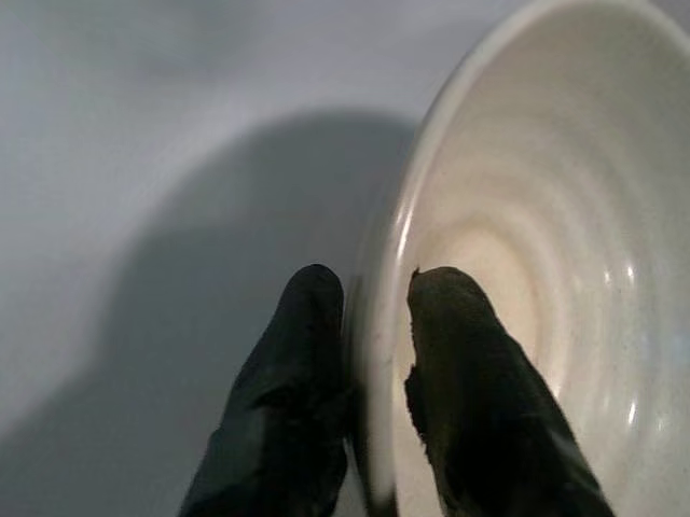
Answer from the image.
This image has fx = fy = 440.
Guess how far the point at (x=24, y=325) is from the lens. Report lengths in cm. approx. 9.7 cm
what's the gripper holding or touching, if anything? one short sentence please it has the rim of a cream-coloured bowl between its fingers.
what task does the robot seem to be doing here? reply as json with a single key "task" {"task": "grasping a bowl by its rim"}
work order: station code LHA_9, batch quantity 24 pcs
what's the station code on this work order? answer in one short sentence the station code is LHA_9.
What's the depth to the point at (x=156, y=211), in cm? approx. 11.3 cm
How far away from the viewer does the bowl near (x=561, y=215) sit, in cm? approx. 15.1 cm
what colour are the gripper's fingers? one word black
